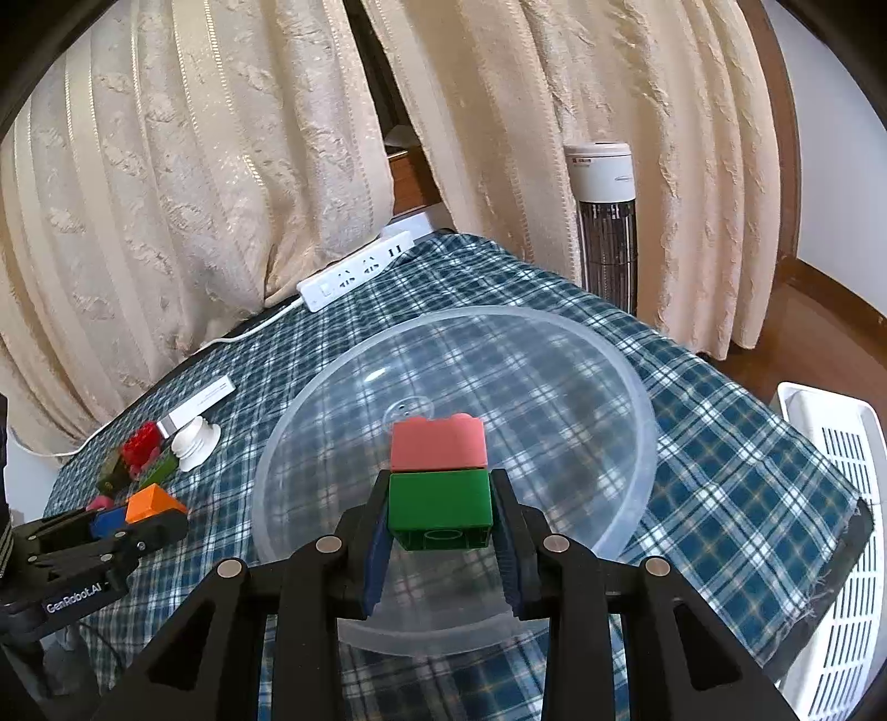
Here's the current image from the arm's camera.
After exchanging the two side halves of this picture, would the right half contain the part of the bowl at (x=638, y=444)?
no
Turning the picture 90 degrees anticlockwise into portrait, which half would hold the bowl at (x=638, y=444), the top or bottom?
top
